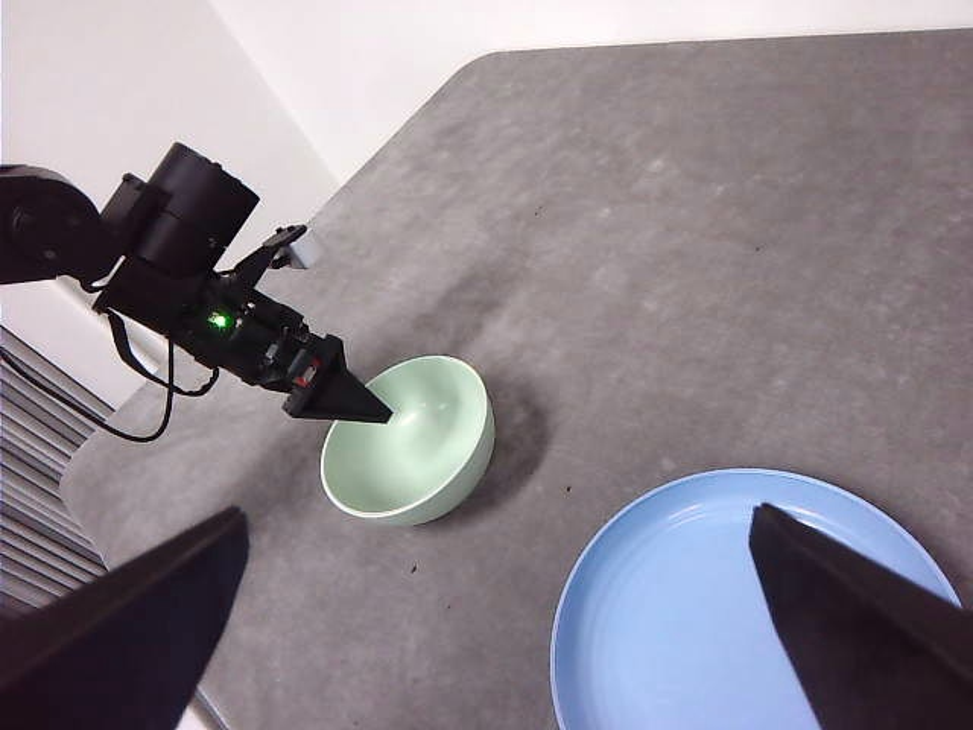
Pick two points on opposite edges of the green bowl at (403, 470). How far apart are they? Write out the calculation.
Real size ≈ 13.2 cm
Edges: (354, 514), (475, 372)
Size in the image = √((475 - 354)² + (514 - 372)²) = 187 px
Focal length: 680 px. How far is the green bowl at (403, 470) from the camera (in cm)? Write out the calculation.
Distance from the camera = focal length · real size / size in the image = 680 · 13.2 / 187 = 48.0 cm
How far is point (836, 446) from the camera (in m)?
0.41
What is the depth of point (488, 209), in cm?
72.5
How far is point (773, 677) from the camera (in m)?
0.35
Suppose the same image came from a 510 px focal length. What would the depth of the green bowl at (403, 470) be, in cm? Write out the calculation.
Distance from the camera = focal length · real size / size in the image = 510 · 13.2 / 187 = 36.0 cm
